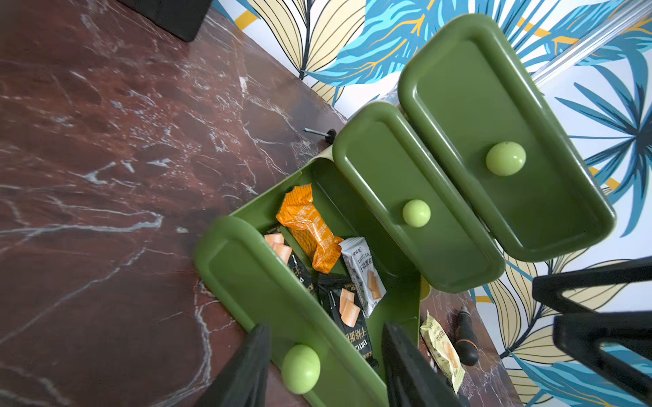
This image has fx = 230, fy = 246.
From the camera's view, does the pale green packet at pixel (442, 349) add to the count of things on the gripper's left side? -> no
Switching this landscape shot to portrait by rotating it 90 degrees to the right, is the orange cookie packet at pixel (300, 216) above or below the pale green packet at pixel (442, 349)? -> above
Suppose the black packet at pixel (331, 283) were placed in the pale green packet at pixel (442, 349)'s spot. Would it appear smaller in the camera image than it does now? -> yes
